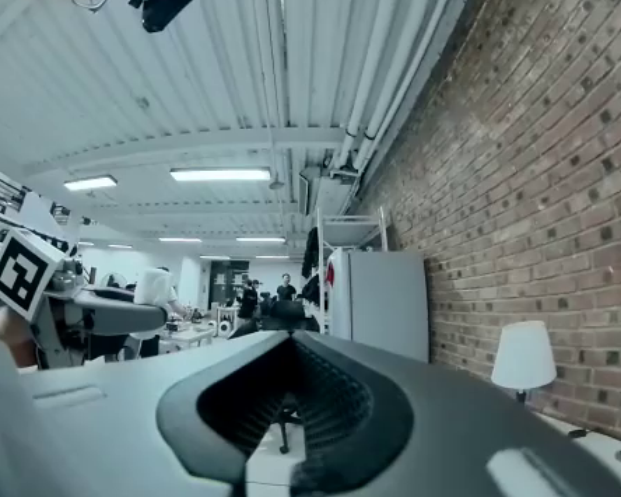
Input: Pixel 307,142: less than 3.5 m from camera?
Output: Yes
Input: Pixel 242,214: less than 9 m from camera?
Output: Yes
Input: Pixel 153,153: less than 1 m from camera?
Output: No
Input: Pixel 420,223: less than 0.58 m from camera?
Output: No
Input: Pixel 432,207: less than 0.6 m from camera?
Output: No
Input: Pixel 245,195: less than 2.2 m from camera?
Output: No
